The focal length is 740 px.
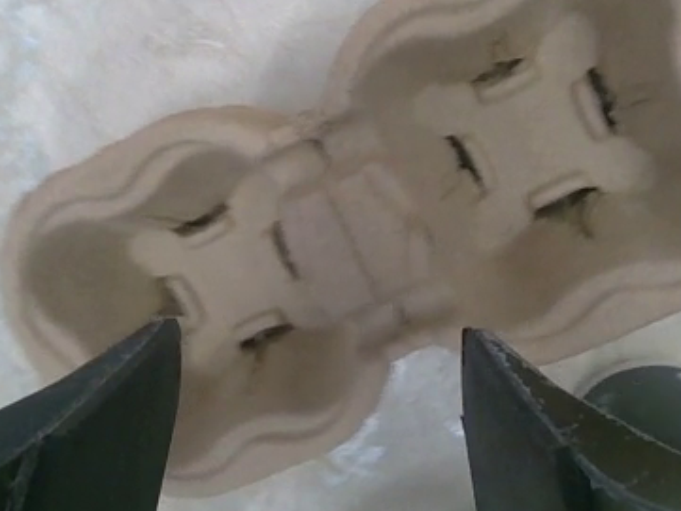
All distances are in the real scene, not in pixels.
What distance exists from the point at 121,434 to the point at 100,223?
0.12m

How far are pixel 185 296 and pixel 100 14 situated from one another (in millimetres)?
108

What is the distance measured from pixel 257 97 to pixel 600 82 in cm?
11.8

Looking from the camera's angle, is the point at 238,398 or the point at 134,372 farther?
the point at 238,398

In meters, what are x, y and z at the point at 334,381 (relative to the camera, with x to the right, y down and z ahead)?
(-0.002, 0.036, 0.211)

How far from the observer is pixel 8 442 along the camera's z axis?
87 millimetres

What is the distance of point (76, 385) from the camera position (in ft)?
0.35

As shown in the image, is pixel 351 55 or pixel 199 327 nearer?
pixel 351 55

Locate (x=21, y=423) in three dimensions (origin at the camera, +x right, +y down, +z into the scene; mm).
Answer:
(-40, 21, 94)

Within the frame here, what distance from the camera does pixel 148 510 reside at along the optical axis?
126 mm

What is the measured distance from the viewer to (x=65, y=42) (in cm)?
26.9

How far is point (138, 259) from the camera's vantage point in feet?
0.81

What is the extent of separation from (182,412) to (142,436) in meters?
0.12

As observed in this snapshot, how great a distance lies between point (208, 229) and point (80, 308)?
1.87 inches

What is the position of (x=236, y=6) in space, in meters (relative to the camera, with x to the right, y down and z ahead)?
(-0.036, -0.087, 0.255)

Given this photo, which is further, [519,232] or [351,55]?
[519,232]

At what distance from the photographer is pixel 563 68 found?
0.700ft

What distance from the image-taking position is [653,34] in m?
0.18

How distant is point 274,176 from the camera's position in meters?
0.20

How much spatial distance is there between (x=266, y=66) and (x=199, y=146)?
0.240 feet

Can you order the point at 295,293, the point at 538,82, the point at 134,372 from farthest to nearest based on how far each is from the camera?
1. the point at 295,293
2. the point at 538,82
3. the point at 134,372

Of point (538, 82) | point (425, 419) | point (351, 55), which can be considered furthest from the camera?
point (425, 419)

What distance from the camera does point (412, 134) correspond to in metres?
0.22
